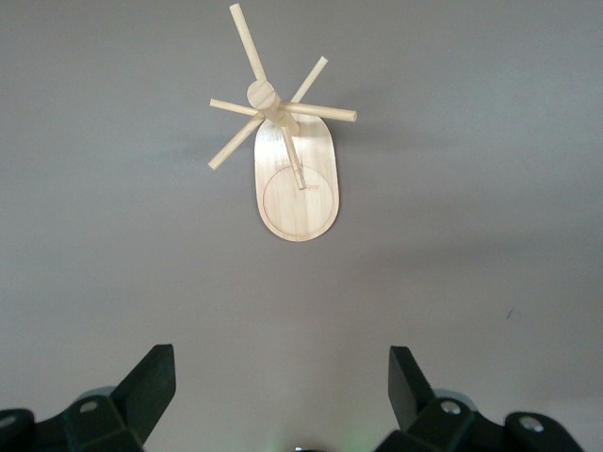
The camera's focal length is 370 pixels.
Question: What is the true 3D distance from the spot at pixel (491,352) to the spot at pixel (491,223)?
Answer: 23.5 cm

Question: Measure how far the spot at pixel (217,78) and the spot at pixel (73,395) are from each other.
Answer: 65.3 cm

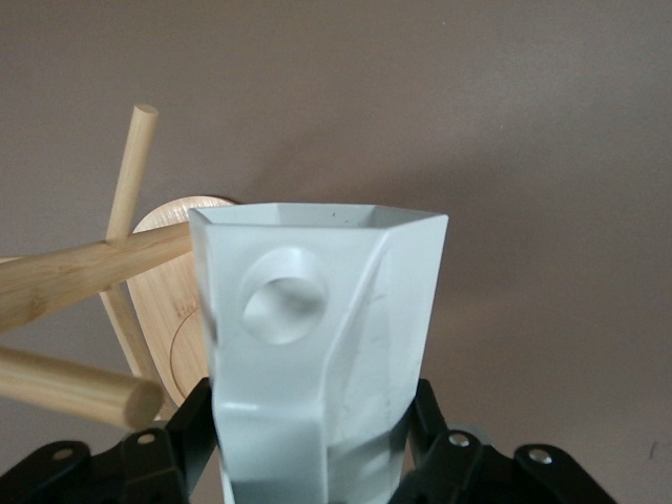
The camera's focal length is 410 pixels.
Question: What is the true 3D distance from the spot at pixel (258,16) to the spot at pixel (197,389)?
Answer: 30.4 cm

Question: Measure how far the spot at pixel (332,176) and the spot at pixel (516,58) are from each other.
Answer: 18.5 cm

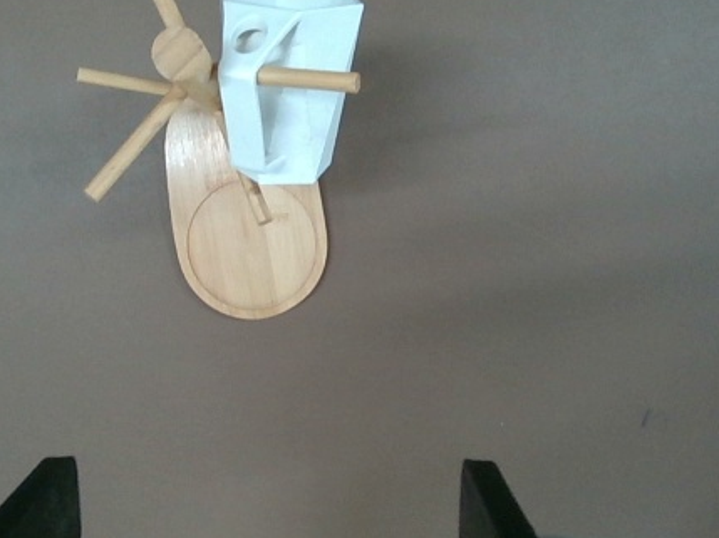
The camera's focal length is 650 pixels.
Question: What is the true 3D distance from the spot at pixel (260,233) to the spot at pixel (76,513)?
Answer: 44.3 cm

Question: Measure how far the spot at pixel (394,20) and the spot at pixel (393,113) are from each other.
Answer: 8.2 cm

